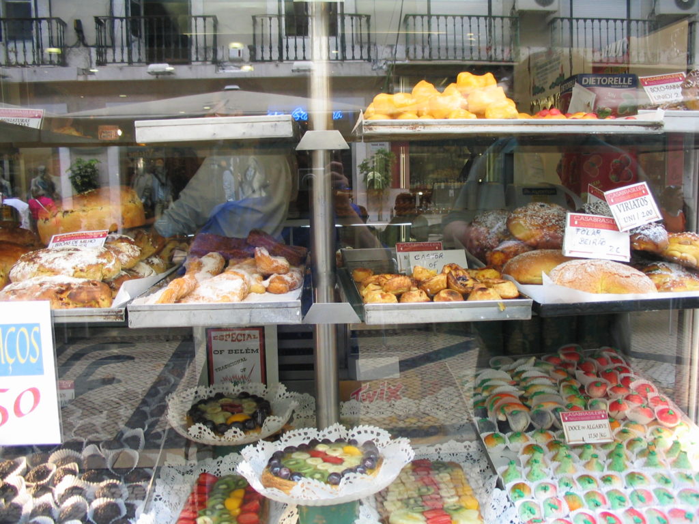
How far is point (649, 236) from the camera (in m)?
1.723
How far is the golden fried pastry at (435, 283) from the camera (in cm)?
158.1
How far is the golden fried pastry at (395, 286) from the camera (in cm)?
155.8
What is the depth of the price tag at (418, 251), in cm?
196.6
